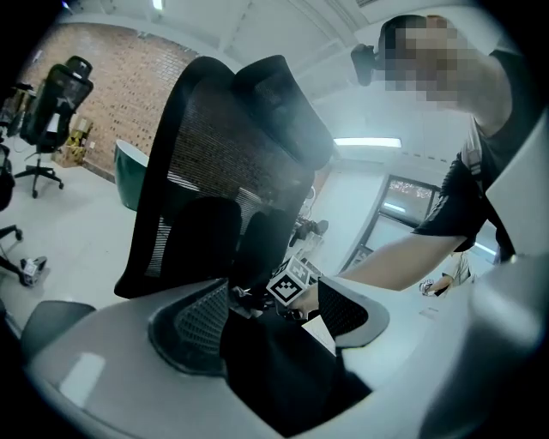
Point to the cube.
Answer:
[292,288]

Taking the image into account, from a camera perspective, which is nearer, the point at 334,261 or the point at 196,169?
the point at 196,169

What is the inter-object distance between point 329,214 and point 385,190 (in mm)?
1313

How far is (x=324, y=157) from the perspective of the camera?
1.252ft

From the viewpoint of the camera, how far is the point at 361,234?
7.340 ft

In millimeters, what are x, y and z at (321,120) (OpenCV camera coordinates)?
(154, -323, 355)

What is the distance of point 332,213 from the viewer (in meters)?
2.718

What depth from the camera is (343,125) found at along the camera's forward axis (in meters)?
2.002

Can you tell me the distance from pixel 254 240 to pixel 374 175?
9.730ft

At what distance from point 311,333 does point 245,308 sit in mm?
260

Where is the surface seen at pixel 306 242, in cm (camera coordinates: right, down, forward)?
(61.6, 46.4, 242.2)

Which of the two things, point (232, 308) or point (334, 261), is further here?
point (334, 261)

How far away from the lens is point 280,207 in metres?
0.404

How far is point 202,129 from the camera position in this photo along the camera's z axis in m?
0.199

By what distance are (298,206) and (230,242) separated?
10.77 inches

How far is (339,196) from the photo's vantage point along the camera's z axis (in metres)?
2.712

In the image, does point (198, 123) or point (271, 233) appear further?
point (271, 233)

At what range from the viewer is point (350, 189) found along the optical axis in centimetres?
255.2
